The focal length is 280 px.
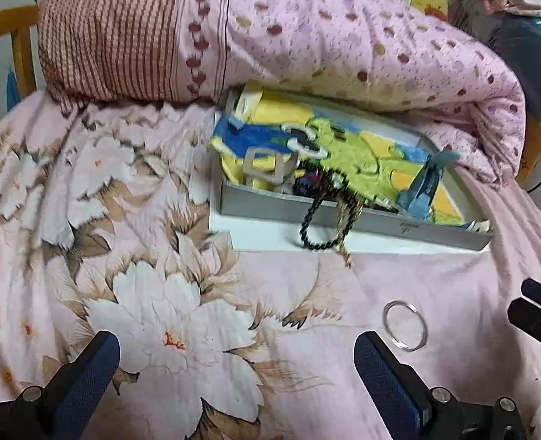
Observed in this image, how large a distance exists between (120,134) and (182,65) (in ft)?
0.393

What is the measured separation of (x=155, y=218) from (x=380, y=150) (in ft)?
1.151

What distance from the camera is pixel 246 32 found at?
29.6cm

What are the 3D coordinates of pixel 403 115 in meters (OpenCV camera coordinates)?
(0.257, -0.202, 0.468)

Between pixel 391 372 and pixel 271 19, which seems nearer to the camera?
pixel 391 372

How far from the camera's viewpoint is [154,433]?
10.4 centimetres

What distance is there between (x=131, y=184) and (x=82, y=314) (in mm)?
146

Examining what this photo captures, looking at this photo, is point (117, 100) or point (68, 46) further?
point (117, 100)

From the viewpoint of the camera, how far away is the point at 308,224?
0.829ft

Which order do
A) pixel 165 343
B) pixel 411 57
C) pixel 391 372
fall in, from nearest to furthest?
pixel 391 372 < pixel 165 343 < pixel 411 57

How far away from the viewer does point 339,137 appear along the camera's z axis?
15.87 inches

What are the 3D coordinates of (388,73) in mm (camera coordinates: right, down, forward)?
(175, -213, 342)

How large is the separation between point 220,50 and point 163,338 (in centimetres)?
32.6

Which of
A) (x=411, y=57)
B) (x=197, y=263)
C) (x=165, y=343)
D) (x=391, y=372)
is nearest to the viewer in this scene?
(x=391, y=372)

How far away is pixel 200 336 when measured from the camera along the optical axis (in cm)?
15.7

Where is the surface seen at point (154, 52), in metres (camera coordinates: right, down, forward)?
(-0.139, -0.223, 0.296)

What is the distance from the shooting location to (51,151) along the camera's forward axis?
0.766ft

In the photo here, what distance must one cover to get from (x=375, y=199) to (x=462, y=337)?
0.570ft

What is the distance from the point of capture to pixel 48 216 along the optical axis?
6.80 inches

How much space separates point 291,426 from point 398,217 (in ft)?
0.655

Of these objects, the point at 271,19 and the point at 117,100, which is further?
the point at 117,100

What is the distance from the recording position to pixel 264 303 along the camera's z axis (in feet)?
0.608

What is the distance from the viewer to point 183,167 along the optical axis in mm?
257
